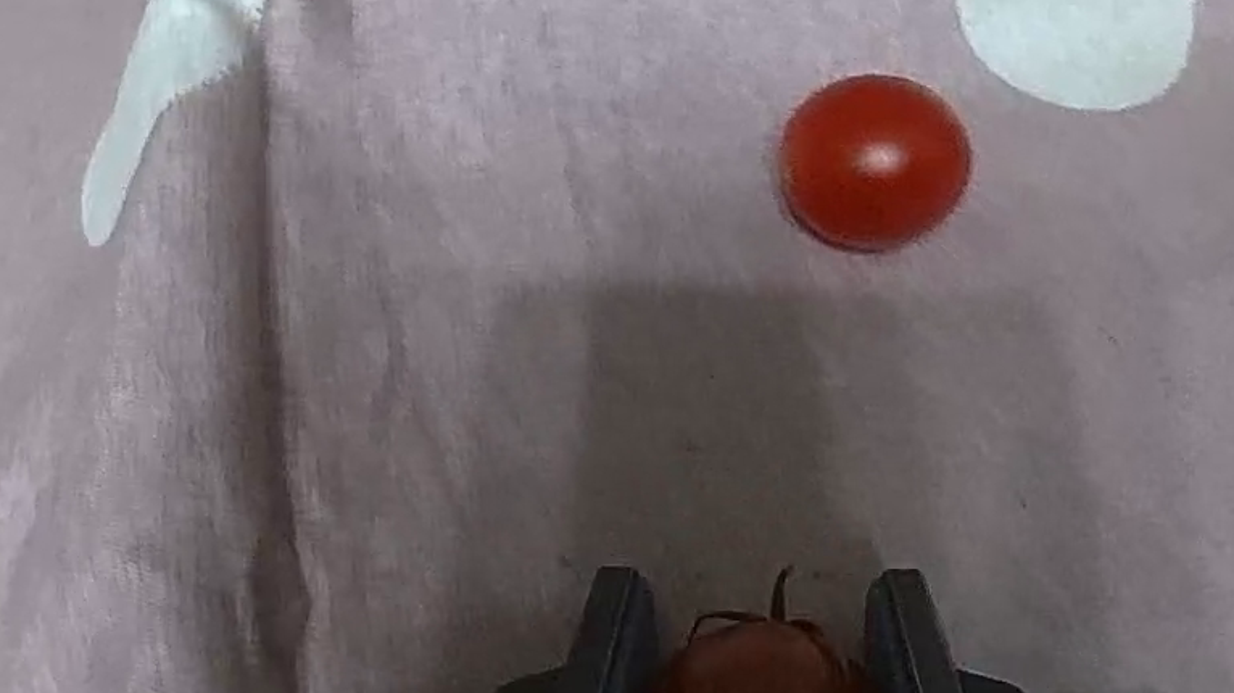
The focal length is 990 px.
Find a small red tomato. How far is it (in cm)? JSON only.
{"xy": [873, 153], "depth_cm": 15.0}
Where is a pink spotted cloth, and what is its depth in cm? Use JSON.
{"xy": [123, 321], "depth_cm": 11.0}
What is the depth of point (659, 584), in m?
0.130
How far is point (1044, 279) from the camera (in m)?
0.165
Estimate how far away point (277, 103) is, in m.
0.146
